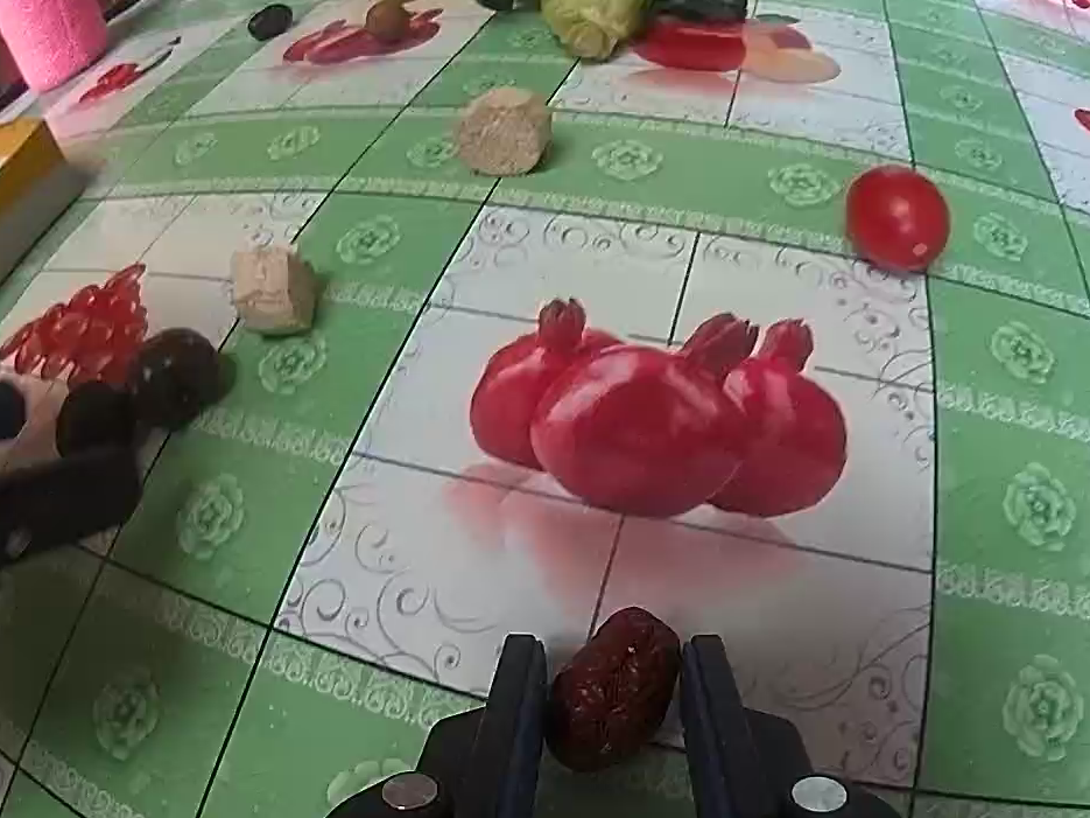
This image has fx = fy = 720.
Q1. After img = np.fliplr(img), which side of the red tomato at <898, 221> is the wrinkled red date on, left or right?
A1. Right.

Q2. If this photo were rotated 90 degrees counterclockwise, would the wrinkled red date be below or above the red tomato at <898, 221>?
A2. Below.

